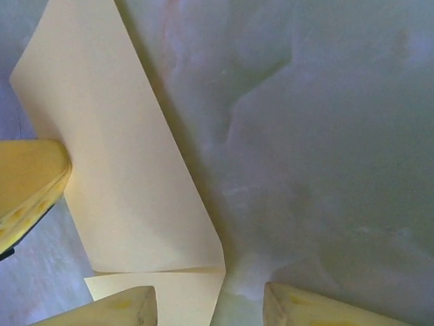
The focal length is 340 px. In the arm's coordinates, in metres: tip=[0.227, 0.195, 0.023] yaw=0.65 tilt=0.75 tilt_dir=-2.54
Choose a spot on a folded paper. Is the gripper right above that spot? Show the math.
Folded paper: at (131, 202)
Where the gripper would land: (237, 278)
Gap right in the picture ≈ -0.048 m
Gap up in the picture ≈ 0.010 m
Picture right, in the arm's axes = (cos(yaw), sin(yaw)) = (cos(0.65), sin(0.65)) = (0.796, 0.605)
Picture up, in the arm's axes = (-sin(yaw), cos(yaw)) = (-0.605, 0.796)
Move = gap right × picture right + gap up × picture up = -0.048 × (0.796, 0.605) + 0.010 × (-0.605, 0.796) = (-0.044, -0.021) m
Target = tip + move = (0.227, 0.195) + (-0.044, -0.021) = (0.183, 0.174) m
Length of the move = √((-0.044)² + (-0.021)²) = 0.049 m
Lined up (within 0.02 m)? 0.049 ≥ 0.02, so no
